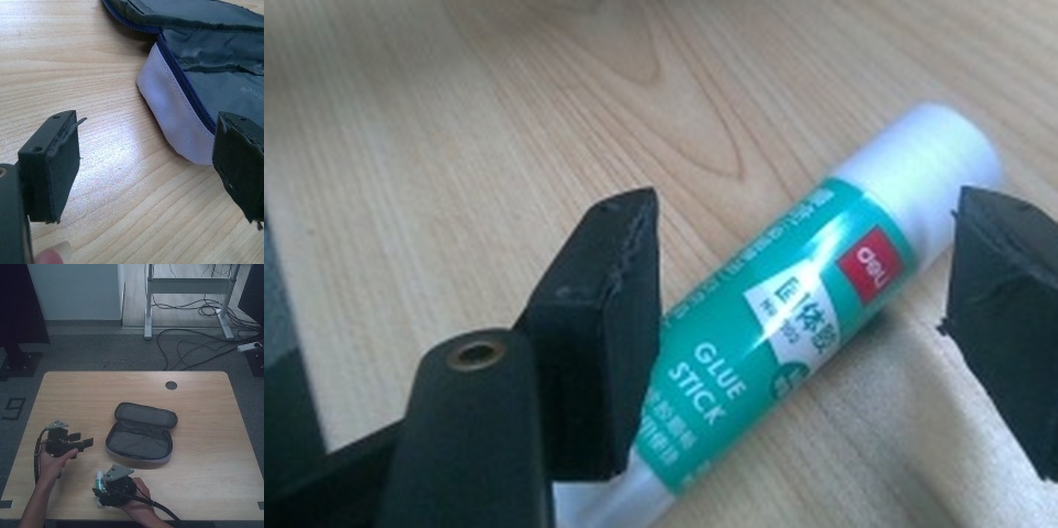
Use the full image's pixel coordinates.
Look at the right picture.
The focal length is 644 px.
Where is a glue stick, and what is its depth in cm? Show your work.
Position in the image: (823, 289)
Edges: (715, 272), (810, 373)
Apparent size = √((810 − 715)² + (373 − 272)²) = 139 px
Real size ≈ 2.3 cm
Distance from the camera = focal length × real size ÷ apparent size = 644 × 2.3 ÷ 139 = 10.7 cm
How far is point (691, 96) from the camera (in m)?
0.163
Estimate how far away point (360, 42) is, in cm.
18.9
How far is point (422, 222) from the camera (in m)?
0.149
